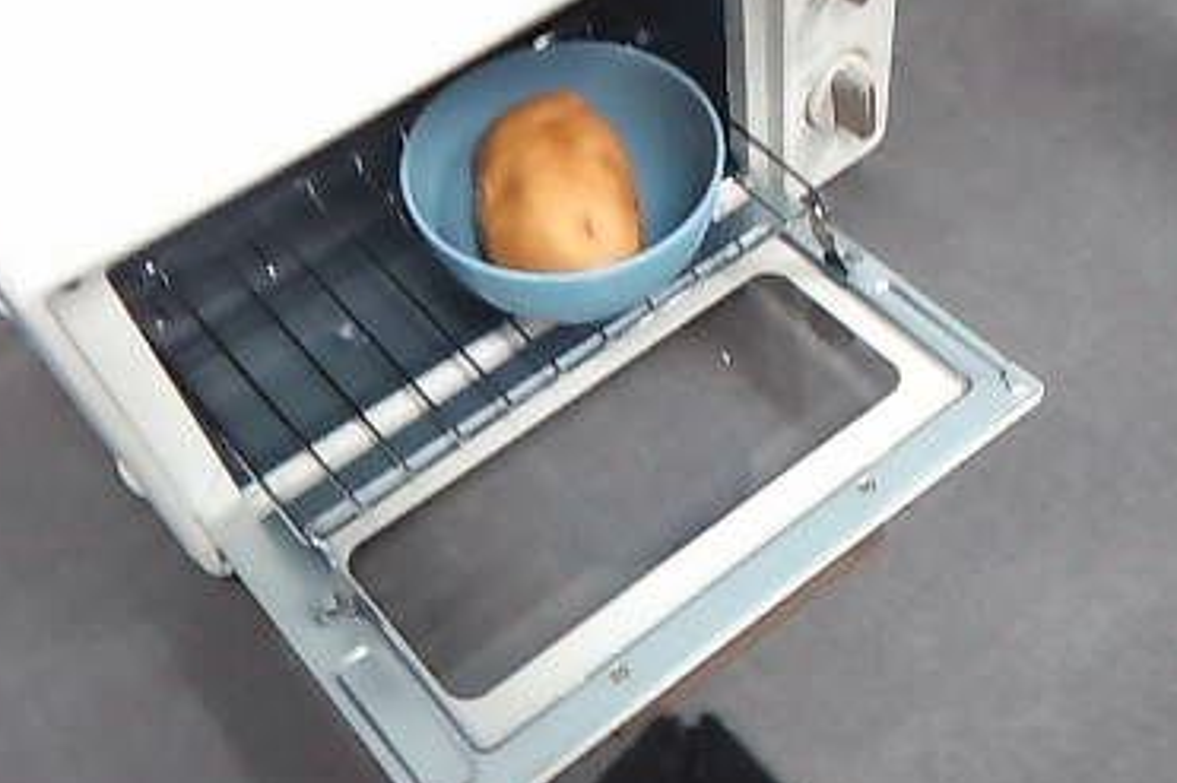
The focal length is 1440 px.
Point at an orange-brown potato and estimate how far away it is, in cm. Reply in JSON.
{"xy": [556, 185], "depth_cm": 55.3}
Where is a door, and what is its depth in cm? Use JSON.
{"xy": [915, 347], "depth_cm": 59.1}
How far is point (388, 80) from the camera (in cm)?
45.5
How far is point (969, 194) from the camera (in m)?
0.687
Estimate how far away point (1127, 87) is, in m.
0.718
